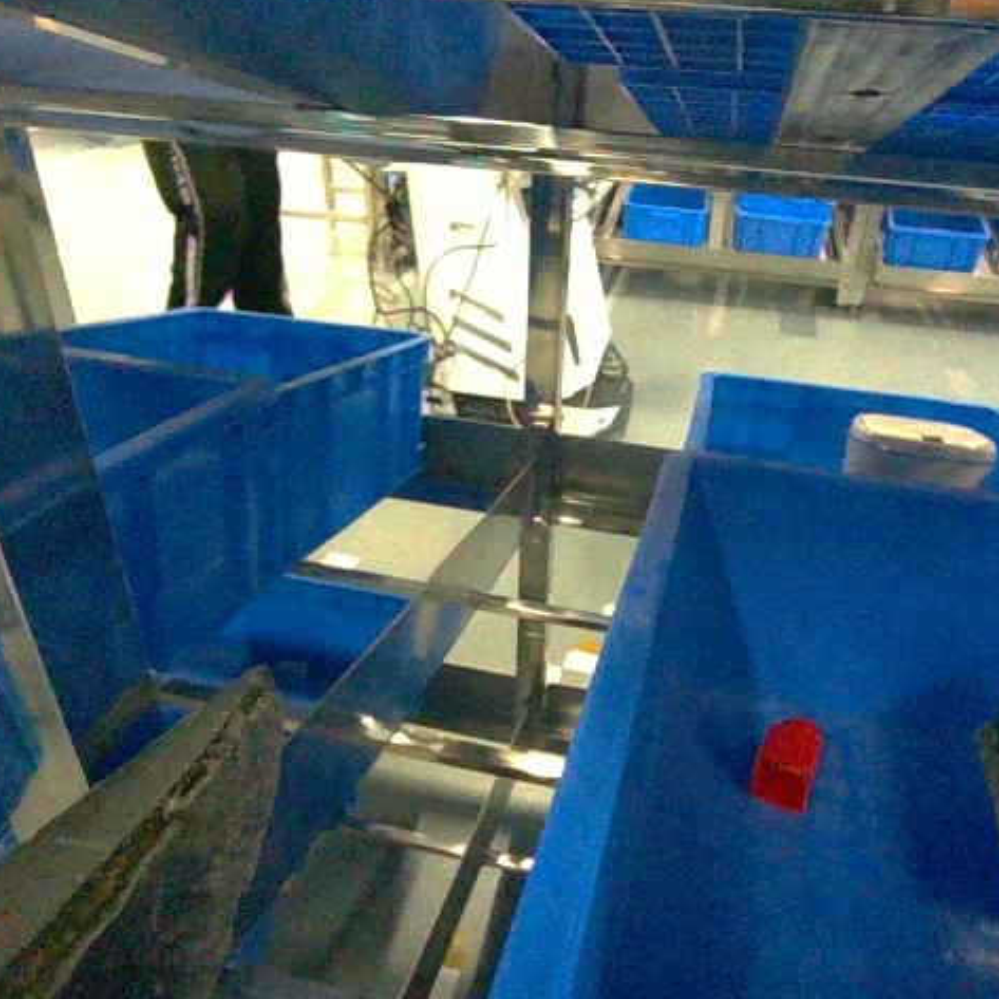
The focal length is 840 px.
The separation between the fingertips and the small red block measures 0.428 meters.
